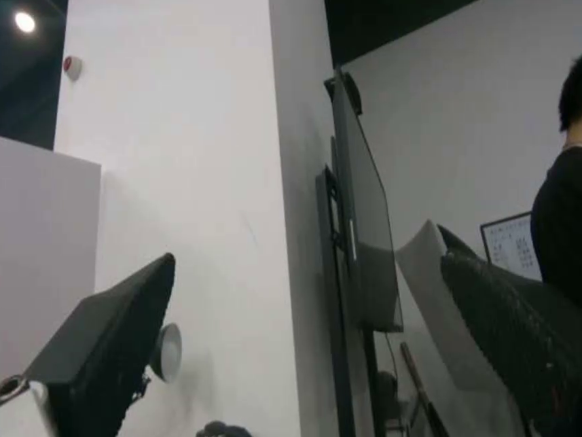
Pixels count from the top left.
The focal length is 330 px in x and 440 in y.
Say the depth of the spot at pixel [104, 112]. Give it in m. 1.52
Can you tell how far the spot at pixel [309, 96] is from the camera, in m? 1.52
How much distance separates the camera from the spot at pixel [391, 359], in m? 2.82
For this image, determine the depth of the spot at pixel [529, 7]. Give it in m. 2.97
I need to know which is nearer the camera, the spot at pixel [324, 91] or the spot at pixel [265, 81]. spot at pixel [265, 81]
Taking depth into account, what's the distance between the spot at pixel [223, 189] and the spot at pixel [309, 96], in m? 0.60
Judging from the image, how far is the spot at pixel [324, 91] from the spot at pixel [265, 81], in m? 0.68
